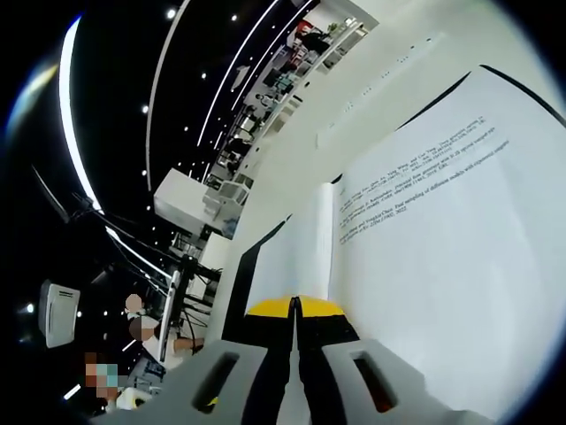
the spot at pixel (387, 227) distance from viewpoint (inches): 3.7
farther-by the spot at pixel (286, 65) vs the spot at pixel (393, 186) (inches): 133.0
the spot at pixel (214, 64) camera depth (inches): 115.4
